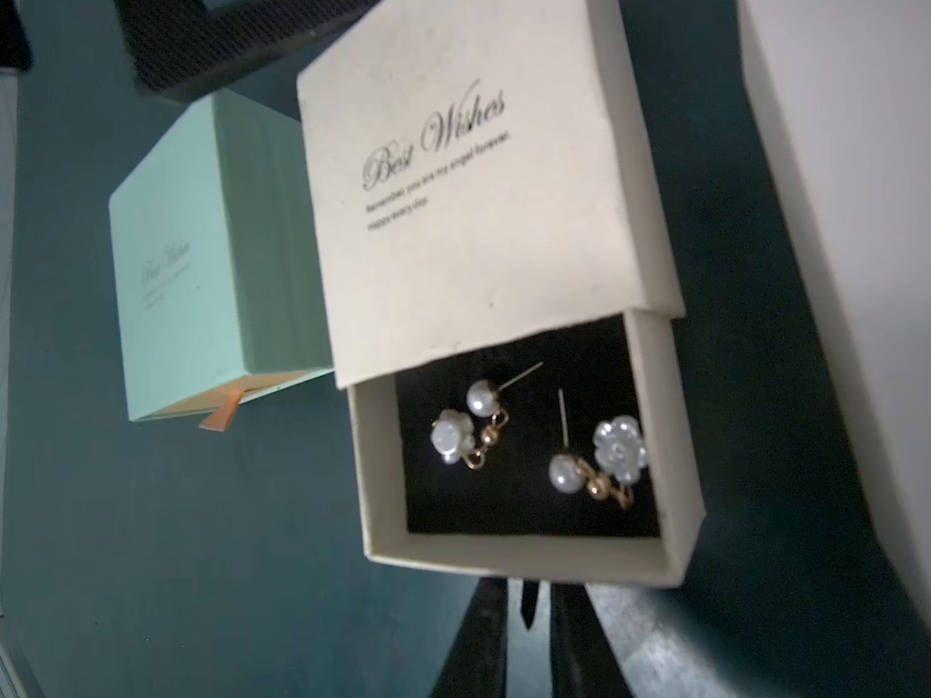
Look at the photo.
**Question:** Is the straight-line distance from the robot's fingertips to the paper sleeve near column 475, row 176 at most 40 mm? Return JSON.
**Answer:** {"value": false}

**Question:** To get the paper sleeve near column 475, row 176 over to the orange ribbon near column 224, row 416, would it have to move closer to the camera or farther from the camera? Return JSON.
**Answer:** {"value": "farther"}

**Question:** Which side is the orange ribbon near column 224, row 416 on compared to the paper sleeve near column 475, row 176 in the image, right or left? Return JSON.
**Answer:** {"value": "left"}

